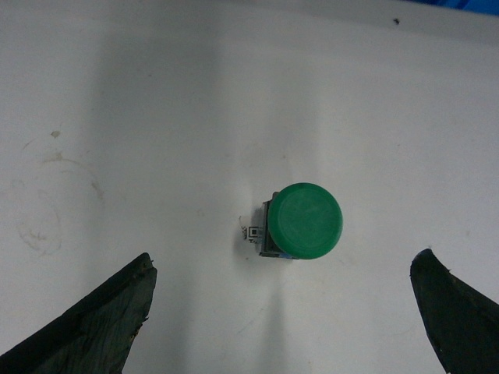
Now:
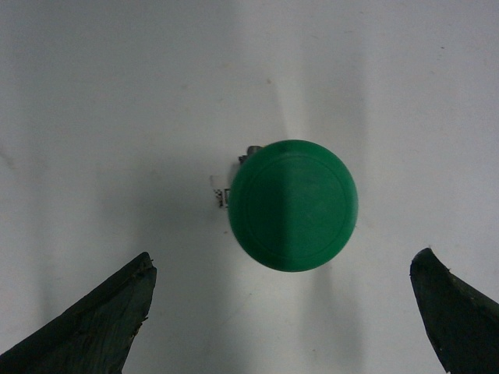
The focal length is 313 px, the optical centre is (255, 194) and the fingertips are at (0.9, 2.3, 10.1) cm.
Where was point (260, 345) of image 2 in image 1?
[267, 354]
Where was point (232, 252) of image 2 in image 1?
[251, 274]
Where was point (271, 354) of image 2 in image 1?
[275, 363]
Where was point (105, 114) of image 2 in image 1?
[171, 167]
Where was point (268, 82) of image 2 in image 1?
[283, 157]
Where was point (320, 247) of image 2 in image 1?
[321, 242]
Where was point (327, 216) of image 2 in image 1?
[325, 225]
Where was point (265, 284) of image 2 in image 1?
[274, 301]
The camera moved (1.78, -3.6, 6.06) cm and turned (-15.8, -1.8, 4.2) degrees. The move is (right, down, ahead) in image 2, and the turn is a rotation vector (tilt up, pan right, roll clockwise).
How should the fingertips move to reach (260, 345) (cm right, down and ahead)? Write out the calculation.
In image 1: (267, 354)
Lens distortion: small
Corrected for the turn = (267, 354) rotated by (15.8, 1.8, -4.2) degrees = (283, 255)
Shift in y = 255 - 345 = -90 px
Pixels from centre = 255 - 194 = 61 px
Depth = (focal length * move down - pixels from centre * move ahead) / shift = (313 * (-3.6) - 61 * 6.06) / (-90) = (-1126.8 - 369.66) / (-90) = -1496.46 / (-90) = 16.6 cm
Right of the camera = (x - centre x) * depth / focal length = (260 - 255) * 16.6 / 313 = 0.3 cm
Down from the camera = (y - centre y) * depth / focal length = (345 - 194) * 16.6 / 313 = 8.0 cm
From the fingertips = (right, down, depth) - fingertips = (0.3, 8.0, 16.6) - (0.9, 2.3, 10.1) = (-0.6, 5.7, 6.5) cm
Is that point where the fingertips would close? no
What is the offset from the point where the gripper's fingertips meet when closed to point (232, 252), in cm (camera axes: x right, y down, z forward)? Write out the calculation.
In image 1: (251, 274)
Lens distortion: small
Corrected for the turn = (251, 274) rotated by (15.8, 1.8, -4.2) degrees = (263, 186)
Shift in y = 186 - 252 = -66 px
Pixels from centre = 186 - 194 = -8 px
Depth = (focal length * move down - pixels from centre * move ahead) / shift = (313 * (-3.6) - (-8) * 6.06) / (-66) = (-1126.8 - (-48.48)) / (-66) = -1078.32 / (-66) = 16.3 cm
Right of the camera = (x - centre x) * depth / focal length = (232 - 255) * 16.3 / 313 = -1.2 cm
Down from the camera = (y - centre y) * depth / focal length = (252 - 194) * 16.3 / 313 = 3.0 cm
From the fingertips = (right, down, depth) - fingertips = (-1.2, 3.0, 16.3) - (0.9, 2.3, 10.1) = (-2.1, 0.7, 6.2) cm
Is that point where the fingertips would close? no
